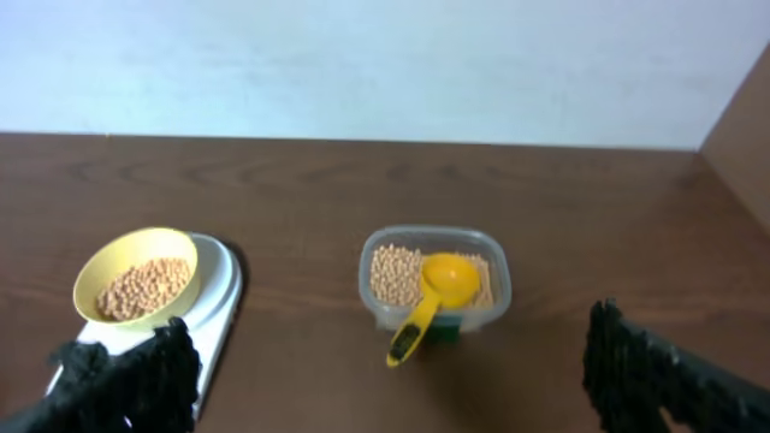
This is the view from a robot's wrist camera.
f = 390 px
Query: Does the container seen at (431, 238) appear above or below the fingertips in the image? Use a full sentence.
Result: In the image, the container seen at (431, 238) is above the fingertips.
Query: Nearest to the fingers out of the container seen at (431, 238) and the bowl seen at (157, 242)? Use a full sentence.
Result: Between the bowl seen at (157, 242) and the container seen at (431, 238), the end-of-arm tool is nearest to the container.
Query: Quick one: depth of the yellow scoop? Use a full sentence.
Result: Measured from the camera, the yellow scoop is 421 mm away.
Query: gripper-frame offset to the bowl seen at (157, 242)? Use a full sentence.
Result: The hand-frame displacement from the fingertips to the bowl seen at (157, 242) is 261 mm to the left, 144 mm down and 320 mm forward.
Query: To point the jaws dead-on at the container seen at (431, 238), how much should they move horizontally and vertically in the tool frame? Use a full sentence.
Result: The in-plane displacement from the gripper axis to the container seen at (431, 238) amounts to 57 mm to the right and 148 mm down.
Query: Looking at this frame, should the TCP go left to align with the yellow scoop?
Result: No.
